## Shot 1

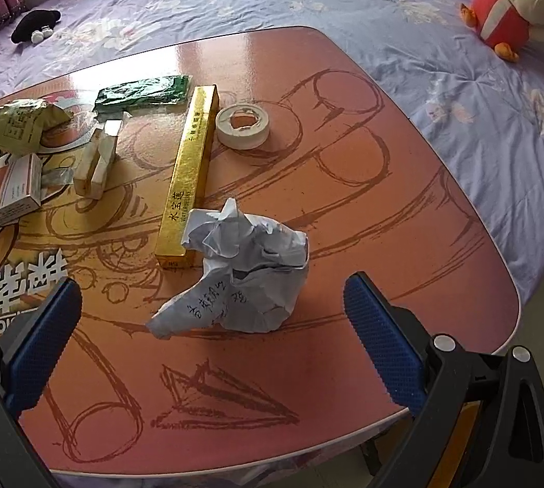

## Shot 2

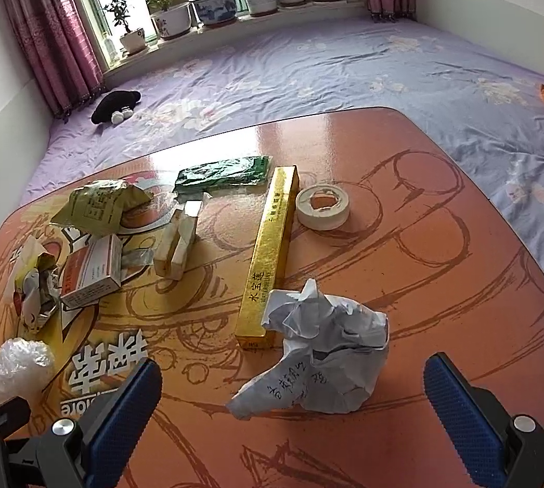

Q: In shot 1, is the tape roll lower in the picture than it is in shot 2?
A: No.
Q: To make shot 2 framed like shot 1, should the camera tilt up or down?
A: Down.
